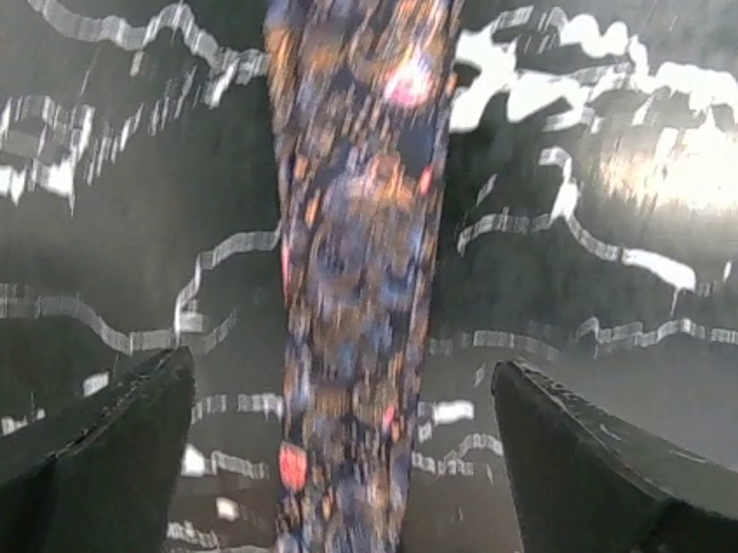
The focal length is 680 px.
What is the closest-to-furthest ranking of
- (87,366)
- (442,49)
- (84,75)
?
(442,49) < (84,75) < (87,366)

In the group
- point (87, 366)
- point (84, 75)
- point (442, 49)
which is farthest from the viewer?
point (87, 366)

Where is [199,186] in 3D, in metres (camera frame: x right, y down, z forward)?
(-0.045, -0.024, 0.178)

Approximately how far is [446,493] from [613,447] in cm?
12.4

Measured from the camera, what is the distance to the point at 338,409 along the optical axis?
0.593ft

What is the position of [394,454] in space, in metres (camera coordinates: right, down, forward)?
(0.007, 0.049, 0.187)

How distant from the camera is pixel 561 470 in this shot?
0.11m

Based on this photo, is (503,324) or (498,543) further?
(498,543)

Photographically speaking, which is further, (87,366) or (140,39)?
(87,366)

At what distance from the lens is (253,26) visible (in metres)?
0.16

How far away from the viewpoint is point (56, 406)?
216 millimetres

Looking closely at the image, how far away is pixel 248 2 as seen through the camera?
0.515ft

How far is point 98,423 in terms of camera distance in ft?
0.32

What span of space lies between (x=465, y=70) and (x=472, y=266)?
49mm

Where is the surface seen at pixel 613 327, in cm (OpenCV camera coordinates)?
(6.4, 1.3, 17.8)

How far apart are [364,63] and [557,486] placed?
9.4 cm

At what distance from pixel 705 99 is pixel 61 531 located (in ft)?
0.49

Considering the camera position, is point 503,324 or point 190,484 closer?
point 503,324

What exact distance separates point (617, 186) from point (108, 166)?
0.13m

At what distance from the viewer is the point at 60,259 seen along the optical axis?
19.3cm

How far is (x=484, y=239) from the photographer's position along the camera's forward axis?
173 mm

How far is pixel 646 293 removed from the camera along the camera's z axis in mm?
173

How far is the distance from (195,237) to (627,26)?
11.8 centimetres
